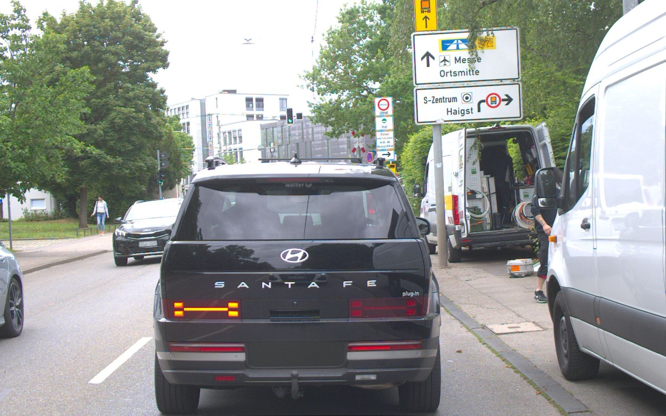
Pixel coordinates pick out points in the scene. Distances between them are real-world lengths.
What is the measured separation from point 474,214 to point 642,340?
14.9 m

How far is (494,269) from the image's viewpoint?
21.2 m

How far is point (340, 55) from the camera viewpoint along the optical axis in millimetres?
62965

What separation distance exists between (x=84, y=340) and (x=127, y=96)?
5099 centimetres

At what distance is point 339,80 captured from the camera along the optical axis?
61.4 meters

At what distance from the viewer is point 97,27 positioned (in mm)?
58033

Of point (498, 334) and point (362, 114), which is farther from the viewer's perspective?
point (362, 114)

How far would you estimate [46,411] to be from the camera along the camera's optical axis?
27.1 ft

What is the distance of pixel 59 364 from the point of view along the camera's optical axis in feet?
34.8

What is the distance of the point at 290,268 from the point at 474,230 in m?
15.1

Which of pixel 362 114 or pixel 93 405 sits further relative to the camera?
pixel 362 114

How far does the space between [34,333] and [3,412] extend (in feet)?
17.1

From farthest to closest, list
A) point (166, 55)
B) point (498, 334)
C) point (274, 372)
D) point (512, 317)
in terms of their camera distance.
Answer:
point (166, 55) → point (512, 317) → point (498, 334) → point (274, 372)

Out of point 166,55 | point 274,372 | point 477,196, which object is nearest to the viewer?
point 274,372

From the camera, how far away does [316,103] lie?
64323 millimetres

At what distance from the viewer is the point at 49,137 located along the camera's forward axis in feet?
116

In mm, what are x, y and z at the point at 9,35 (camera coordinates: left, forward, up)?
(9328, 34517, 4843)

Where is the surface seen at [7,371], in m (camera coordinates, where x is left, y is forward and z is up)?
(2.84, 10.45, -1.46)

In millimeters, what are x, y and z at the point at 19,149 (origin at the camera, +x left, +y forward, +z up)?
(9252, 35315, 1608)

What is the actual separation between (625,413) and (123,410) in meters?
3.46

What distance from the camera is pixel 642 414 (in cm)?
785

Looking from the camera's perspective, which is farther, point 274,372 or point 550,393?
point 550,393

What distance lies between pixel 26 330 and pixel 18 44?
23366 millimetres
